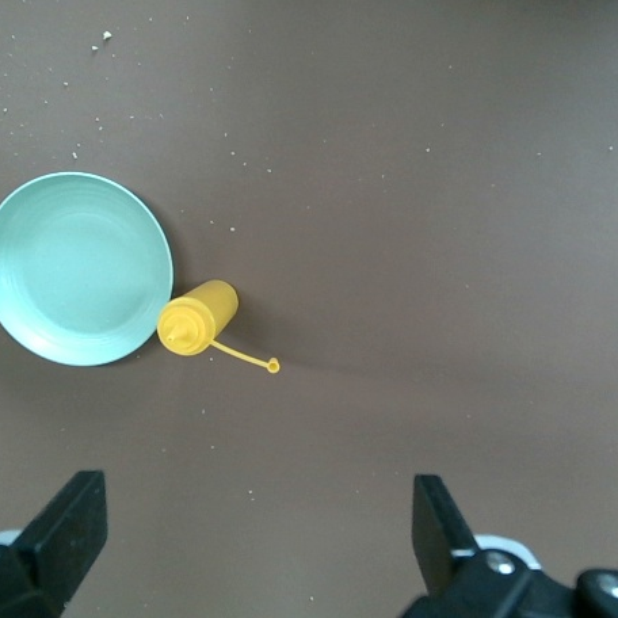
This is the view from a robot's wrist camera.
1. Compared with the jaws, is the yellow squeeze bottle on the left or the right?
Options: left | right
left
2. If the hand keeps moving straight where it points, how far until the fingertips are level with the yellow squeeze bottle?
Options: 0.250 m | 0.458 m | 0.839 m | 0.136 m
0.250 m
